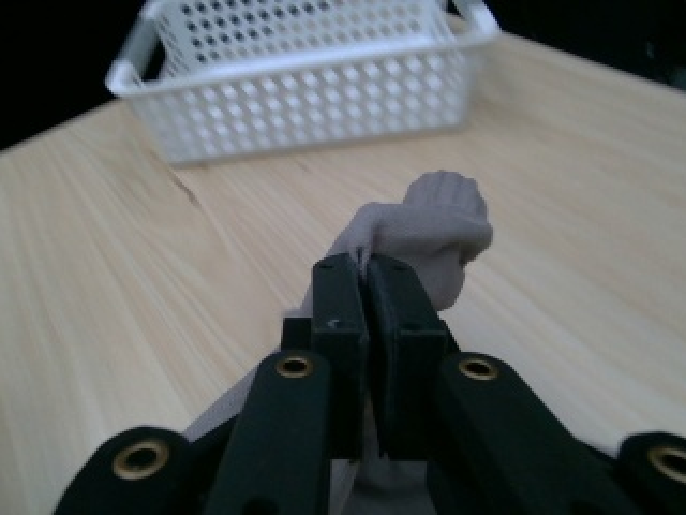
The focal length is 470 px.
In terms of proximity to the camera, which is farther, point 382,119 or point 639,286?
point 382,119

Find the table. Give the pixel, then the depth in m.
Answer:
(73,322), 0.275 m

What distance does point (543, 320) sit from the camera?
0.819 ft

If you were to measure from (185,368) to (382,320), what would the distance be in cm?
19.8

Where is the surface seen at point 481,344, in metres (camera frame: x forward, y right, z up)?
(0.244, 0.070, -0.045)

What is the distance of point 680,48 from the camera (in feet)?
5.018

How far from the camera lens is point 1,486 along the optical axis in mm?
214

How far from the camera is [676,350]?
0.766 ft

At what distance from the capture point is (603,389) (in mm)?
224

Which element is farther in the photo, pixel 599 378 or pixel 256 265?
pixel 256 265

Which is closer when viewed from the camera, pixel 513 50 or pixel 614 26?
pixel 513 50

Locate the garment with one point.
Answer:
[438,230]

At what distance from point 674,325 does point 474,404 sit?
23.3 cm

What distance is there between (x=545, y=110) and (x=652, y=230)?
0.133 m

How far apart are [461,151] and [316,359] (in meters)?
0.304

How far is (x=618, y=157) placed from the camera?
0.327m

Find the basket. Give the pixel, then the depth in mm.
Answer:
[309,86], 317 mm

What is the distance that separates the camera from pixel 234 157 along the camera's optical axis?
1.190 feet

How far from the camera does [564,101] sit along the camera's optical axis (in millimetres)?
374

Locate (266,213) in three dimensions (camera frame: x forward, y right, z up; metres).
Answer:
(0.322, -0.053, 0.031)
